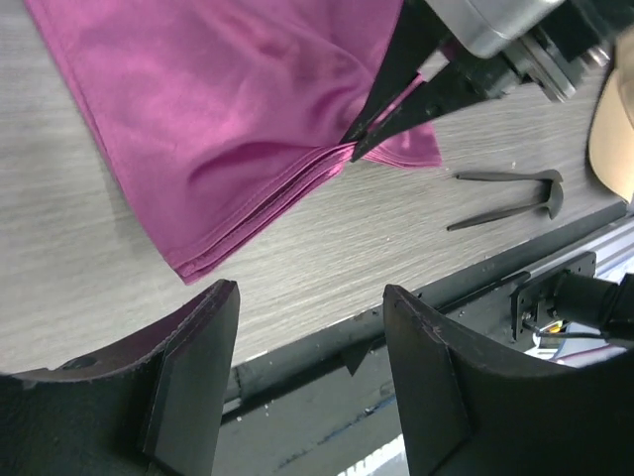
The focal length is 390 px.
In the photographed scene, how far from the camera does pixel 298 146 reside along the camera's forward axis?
260mm

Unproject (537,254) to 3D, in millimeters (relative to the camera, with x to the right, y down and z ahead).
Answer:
(284, 18, 499)

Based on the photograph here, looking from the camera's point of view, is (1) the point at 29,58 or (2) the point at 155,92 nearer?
(1) the point at 29,58

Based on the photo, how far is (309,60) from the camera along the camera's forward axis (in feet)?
0.862

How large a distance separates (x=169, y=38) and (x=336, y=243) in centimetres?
17.7

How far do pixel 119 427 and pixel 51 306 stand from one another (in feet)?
0.617

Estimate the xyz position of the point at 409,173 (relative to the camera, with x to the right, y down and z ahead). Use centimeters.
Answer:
(8.0, -5.8, 33.8)

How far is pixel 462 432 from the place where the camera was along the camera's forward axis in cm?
7.2

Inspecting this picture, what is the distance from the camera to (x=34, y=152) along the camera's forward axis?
0.635ft

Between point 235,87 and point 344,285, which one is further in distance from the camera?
point 344,285

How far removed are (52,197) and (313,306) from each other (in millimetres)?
187

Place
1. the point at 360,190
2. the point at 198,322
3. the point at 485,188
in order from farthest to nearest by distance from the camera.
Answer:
the point at 485,188 > the point at 360,190 > the point at 198,322

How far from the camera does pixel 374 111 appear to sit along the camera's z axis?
20.7cm

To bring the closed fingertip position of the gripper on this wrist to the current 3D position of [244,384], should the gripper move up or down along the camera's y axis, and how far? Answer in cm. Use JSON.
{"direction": "down", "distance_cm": 9.2}

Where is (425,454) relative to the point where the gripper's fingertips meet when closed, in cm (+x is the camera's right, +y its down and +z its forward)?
(3.0, 3.5, -5.4)

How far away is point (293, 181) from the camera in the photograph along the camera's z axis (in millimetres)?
233

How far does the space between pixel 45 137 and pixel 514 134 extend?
41.6cm

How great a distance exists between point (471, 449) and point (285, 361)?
25.8cm

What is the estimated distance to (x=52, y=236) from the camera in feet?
0.669

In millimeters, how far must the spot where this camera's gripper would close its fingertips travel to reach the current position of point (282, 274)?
139

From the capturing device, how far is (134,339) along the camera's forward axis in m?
0.089

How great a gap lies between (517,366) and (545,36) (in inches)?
4.66

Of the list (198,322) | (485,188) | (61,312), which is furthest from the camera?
(485,188)

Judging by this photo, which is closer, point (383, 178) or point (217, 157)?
point (217, 157)

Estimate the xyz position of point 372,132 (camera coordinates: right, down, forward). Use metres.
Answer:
(0.031, -0.060, 0.218)

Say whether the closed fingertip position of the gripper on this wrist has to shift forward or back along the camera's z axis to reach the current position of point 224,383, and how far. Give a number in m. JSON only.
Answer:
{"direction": "back", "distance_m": 0.021}

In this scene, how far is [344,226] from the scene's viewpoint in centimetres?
30.9
